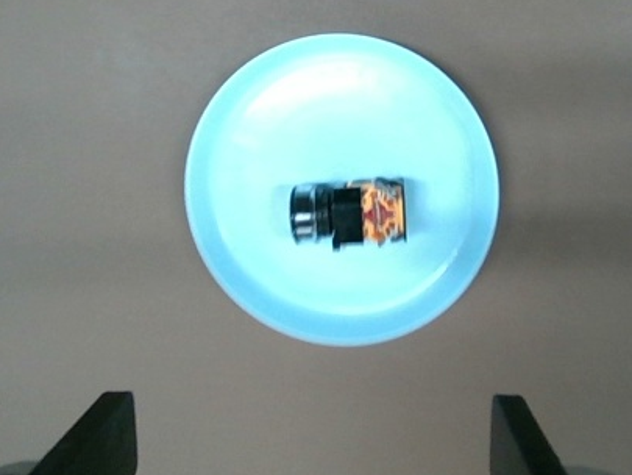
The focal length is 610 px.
Out of the spot at pixel <286, 463> and the spot at pixel <345, 46>, which is closer in? Tell me briefly.
That's the spot at pixel <345, 46>.
How far does the camera sit from the orange switch at <350, 214>? Tell me briefly.
13.5 inches.
Determine whether the light blue plate at <236, 130> is positioned at a distance of less than 30 inches from the camera.
yes
